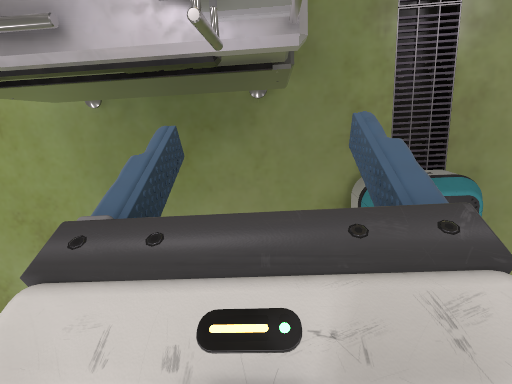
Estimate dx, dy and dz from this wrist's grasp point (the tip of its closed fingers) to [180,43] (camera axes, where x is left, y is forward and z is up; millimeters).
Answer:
(107, 241, 171)

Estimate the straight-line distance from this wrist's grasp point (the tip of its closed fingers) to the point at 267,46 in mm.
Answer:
296

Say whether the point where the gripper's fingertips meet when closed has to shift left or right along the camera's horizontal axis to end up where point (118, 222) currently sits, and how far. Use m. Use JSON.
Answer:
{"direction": "left", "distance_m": 0.042}

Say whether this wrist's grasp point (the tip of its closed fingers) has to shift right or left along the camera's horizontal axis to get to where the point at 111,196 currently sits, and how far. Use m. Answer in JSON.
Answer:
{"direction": "left", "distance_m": 0.059}

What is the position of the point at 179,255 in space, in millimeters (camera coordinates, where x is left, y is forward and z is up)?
(18, 70, -15)

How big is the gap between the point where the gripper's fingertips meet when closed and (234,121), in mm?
1184

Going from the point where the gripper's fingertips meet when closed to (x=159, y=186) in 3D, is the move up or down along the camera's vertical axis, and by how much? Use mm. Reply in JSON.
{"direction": "down", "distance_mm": 28}

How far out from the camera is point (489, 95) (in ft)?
3.983

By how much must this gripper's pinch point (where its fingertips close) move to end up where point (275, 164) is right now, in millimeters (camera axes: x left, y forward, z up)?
(-84, 1180, 94)

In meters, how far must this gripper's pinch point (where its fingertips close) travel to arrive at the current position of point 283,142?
1.175

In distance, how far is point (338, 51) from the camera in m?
1.212

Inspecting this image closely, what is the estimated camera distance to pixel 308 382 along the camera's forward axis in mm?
47

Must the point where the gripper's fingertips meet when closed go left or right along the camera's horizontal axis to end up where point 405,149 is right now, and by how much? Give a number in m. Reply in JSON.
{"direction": "right", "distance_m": 0.056}

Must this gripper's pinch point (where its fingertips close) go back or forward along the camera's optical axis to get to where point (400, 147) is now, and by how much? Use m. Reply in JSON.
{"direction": "back", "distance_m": 0.041}

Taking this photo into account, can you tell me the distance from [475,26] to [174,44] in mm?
1309

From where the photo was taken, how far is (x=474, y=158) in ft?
4.189

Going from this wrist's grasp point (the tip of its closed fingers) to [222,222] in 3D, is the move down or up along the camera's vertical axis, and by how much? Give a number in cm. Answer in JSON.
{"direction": "down", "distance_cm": 3.9}

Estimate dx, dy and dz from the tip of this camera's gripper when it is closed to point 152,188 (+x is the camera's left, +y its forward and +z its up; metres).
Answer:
(0.048, -0.036, -0.029)

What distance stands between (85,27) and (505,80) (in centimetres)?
149.1

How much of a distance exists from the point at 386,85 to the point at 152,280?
4.512 ft
